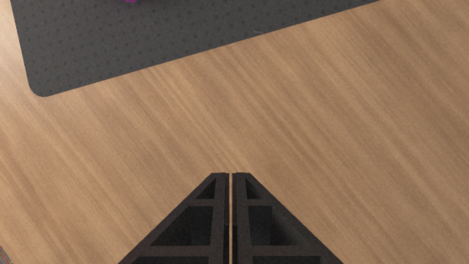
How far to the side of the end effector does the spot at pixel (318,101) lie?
Right by 2.3 inches
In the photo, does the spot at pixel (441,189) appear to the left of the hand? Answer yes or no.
No
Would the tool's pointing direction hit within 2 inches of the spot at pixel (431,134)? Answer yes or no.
No
